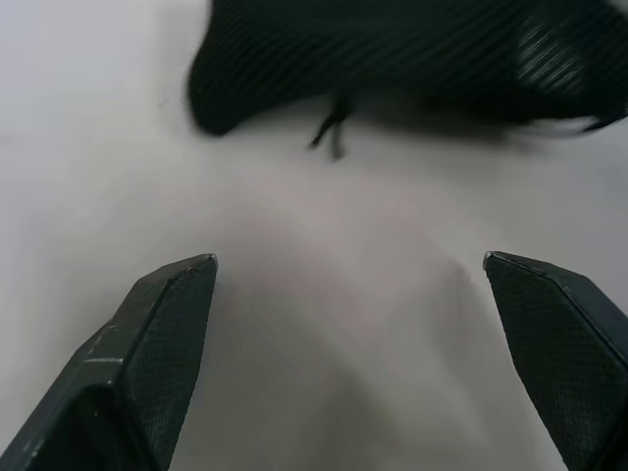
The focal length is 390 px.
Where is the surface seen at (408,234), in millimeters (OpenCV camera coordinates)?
(28, -1, 115)

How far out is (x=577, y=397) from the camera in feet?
0.214

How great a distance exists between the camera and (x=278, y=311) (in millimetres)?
103

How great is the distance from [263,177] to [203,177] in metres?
0.018

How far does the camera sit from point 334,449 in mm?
92

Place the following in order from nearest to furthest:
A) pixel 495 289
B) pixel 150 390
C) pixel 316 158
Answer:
pixel 150 390
pixel 495 289
pixel 316 158

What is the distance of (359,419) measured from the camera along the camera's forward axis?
3.76 inches

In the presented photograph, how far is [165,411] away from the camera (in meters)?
0.068

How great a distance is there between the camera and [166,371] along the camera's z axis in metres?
0.070

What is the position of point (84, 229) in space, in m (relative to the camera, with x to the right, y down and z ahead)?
(-0.061, -0.002, 0.103)

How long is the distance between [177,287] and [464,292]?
76mm

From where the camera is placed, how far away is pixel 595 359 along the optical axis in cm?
6.1

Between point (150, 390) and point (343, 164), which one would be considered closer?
point (150, 390)

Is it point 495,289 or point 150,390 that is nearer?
point 150,390

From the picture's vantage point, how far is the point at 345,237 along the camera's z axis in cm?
11.3

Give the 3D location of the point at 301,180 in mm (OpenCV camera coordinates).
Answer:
(-4, -17, 119)

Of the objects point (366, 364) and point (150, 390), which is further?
point (366, 364)

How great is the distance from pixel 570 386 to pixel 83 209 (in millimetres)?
119

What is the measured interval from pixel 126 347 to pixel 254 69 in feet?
0.289

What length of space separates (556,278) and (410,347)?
0.042 metres

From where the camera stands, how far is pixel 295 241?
0.111m

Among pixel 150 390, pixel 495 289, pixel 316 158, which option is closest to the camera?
pixel 150 390
